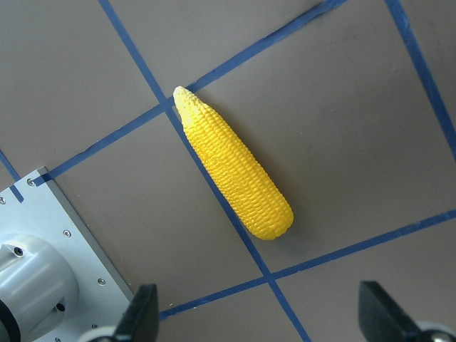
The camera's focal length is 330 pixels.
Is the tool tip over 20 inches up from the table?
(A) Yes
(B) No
B
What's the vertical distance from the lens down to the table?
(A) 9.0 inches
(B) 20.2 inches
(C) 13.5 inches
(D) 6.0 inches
C
